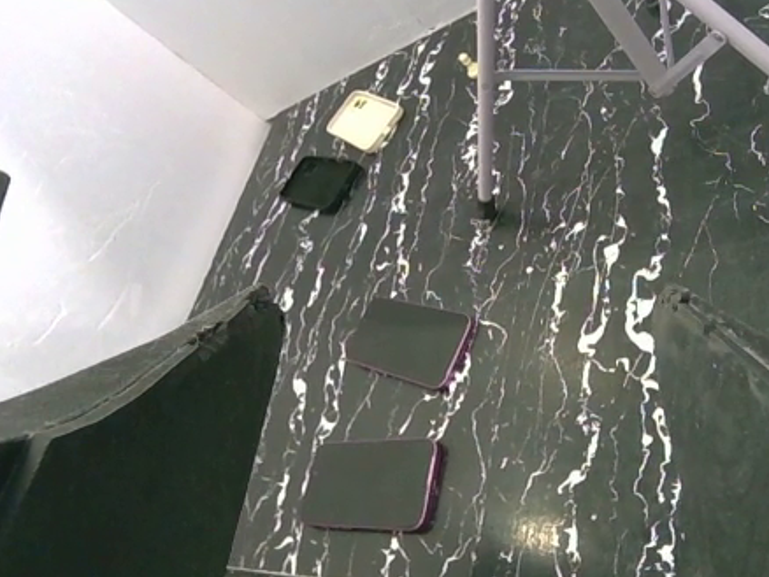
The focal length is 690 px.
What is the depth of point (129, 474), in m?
0.083
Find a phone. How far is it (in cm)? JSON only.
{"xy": [378, 486], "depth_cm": 56.9}
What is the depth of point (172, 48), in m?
1.119
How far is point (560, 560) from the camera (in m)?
0.438
